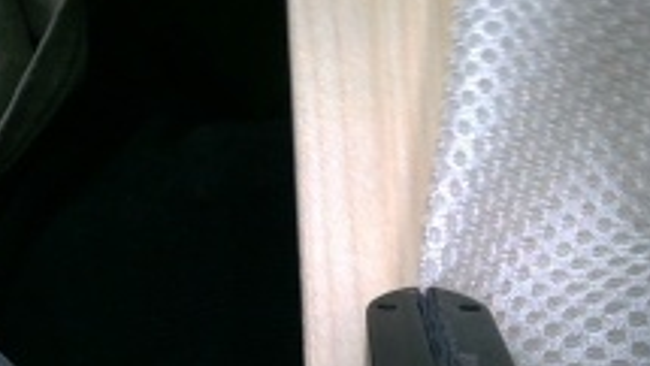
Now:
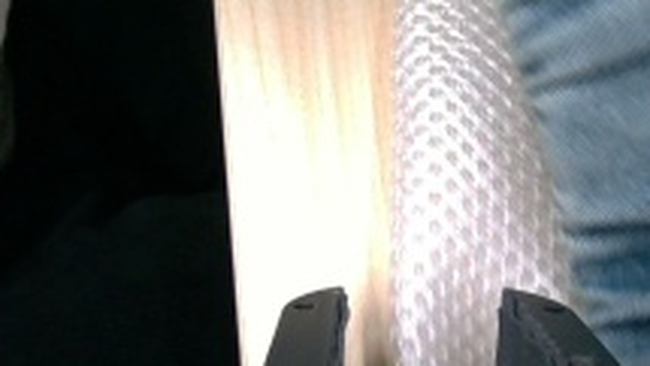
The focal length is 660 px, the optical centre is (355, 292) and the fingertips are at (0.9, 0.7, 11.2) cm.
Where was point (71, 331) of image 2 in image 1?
[139, 242]
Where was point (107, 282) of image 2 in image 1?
[173, 198]
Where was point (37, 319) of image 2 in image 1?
[109, 231]
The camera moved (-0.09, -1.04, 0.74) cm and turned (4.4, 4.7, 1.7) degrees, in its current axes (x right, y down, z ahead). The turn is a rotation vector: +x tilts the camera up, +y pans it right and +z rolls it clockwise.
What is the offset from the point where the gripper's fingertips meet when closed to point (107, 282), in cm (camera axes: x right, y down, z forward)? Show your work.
Match in image 1: (173, 198)
Lens distortion: small
With the camera's turn undone = (173, 198) rotated by (-4.4, -4.7, -1.7) degrees = (113, 254)
Shift in y = 254 − 282 = -28 px
Pixels from centre = 254 − 292 = -38 px
Depth = (focal length × move down − pixels from centre × move ahead) ÷ shift = (660 × (-1.04) − (-38) × 0.74) ÷ (-28) = (-686.4 − (-28.12)) ÷ (-28) = -658.28 ÷ (-28) = 23.5 cm
Right of the camera = (x − centre x) × depth ÷ focal length = (107 − 355) × 23.5 ÷ 660 = -8.8 cm
Down from the camera = (y − centre y) × depth ÷ focal length = (282 − 292) × 23.5 ÷ 660 = -0.4 cm
From the fingertips = (right, down, depth) − fingertips = (-8.8, -0.4, 23.5) − (0.9, 0.7, 11.2) = (-9.7, -1.1, 12.3) cm
Is that point where the fingertips would close? no
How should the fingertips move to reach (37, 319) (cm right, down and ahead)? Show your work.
Match in image 1: (109, 231)
Lens distortion: small
With the camera's turn undone = (109, 231) rotated by (-4.4, -4.7, -1.7) degrees = (45, 289)
Shift in y = 289 − 319 = -30 px
Pixels from centre = 289 − 292 = -3 px
Depth = (focal length × move down − pixels from centre × move ahead) ÷ shift = (660 × (-1.04) − (-3) × 0.74) ÷ (-30) = (-686.4 − (-2.22)) ÷ (-30) = -684.18 ÷ (-30) = 22.8 cm
Right of the camera = (x − centre x) × depth ÷ focal length = (37 − 355) × 22.8 ÷ 660 = -11.0 cm
Down from the camera = (y − centre y) × depth ÷ focal length = (319 − 292) × 22.8 ÷ 660 = 0.9 cm
From the fingertips = (right, down, depth) − fingertips = (-11.0, 0.9, 22.8) − (0.9, 0.7, 11.2) = (-11.9, 0.2, 11.6) cm
Is that point where the fingertips would close? no
